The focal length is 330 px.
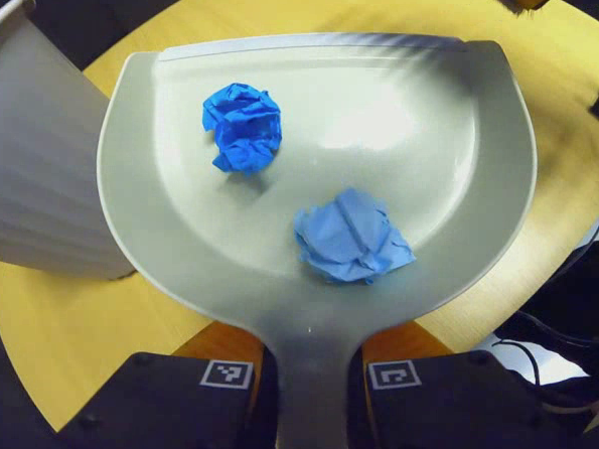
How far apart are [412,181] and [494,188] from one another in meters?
0.043

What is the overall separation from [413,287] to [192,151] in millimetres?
137

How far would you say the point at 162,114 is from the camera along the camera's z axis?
0.164 meters

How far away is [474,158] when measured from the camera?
0.152 meters

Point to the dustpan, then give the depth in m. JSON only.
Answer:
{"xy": [469, 143], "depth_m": 0.152}

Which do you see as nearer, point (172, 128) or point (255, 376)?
point (255, 376)

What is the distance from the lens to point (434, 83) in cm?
14.6

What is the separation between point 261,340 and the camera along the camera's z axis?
126mm

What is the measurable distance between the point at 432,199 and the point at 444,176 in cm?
1.6

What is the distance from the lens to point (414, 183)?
0.155m

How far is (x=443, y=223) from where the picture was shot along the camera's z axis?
15.5 cm

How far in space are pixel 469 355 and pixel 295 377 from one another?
6.5 cm

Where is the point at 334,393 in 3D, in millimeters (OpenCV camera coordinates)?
(13, 74, 108)

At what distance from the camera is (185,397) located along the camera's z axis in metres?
0.075

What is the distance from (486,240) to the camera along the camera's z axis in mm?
130

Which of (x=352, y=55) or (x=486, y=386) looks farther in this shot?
(x=352, y=55)

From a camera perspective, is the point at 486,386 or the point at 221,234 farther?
the point at 221,234

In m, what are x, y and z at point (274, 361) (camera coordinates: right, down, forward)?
(-0.010, 0.062, 0.117)
